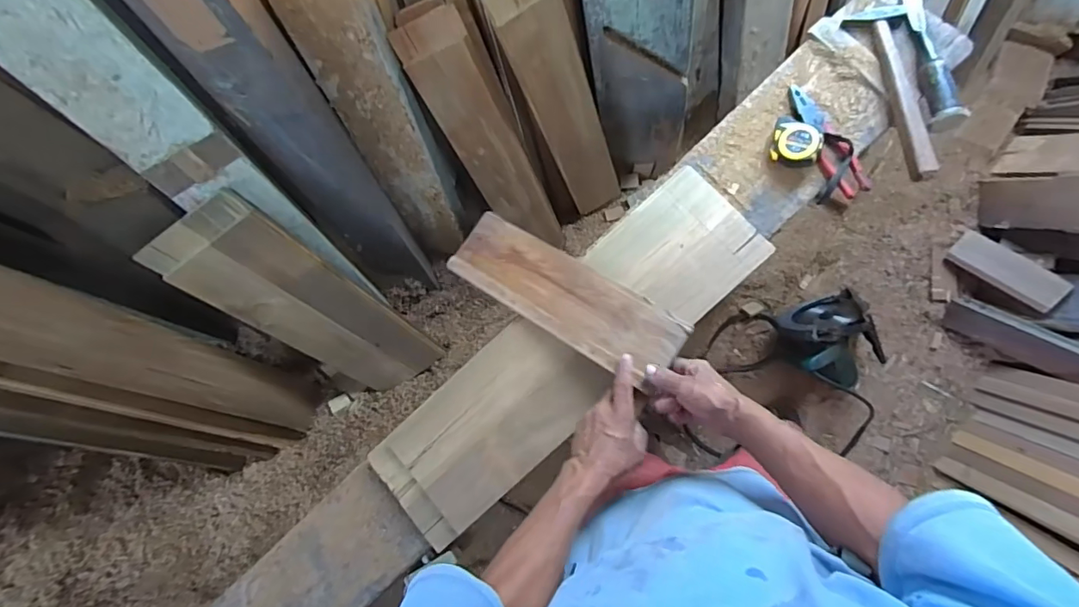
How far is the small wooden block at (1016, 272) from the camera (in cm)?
118.5
